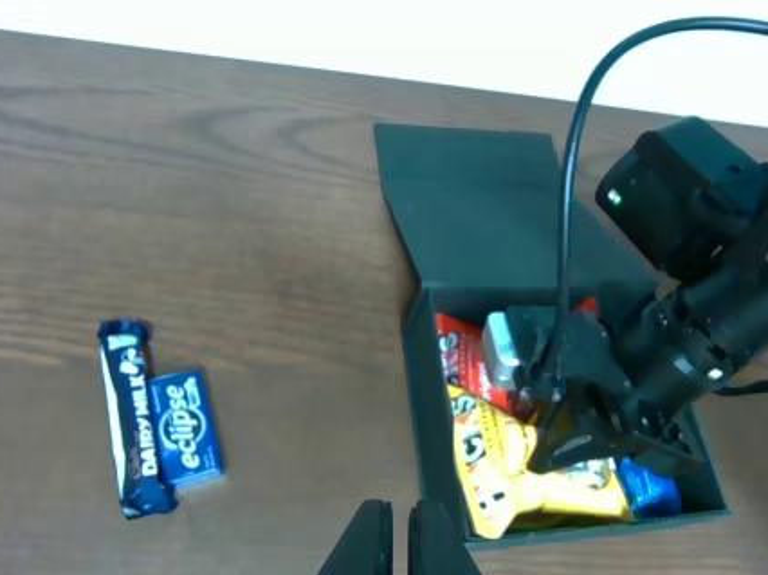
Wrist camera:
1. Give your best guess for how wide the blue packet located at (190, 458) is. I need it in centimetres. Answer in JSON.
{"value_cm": 3.6}
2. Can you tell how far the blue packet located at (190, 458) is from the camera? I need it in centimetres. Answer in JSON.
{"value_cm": 40.1}
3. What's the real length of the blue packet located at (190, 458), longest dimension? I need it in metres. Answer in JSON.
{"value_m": 0.079}
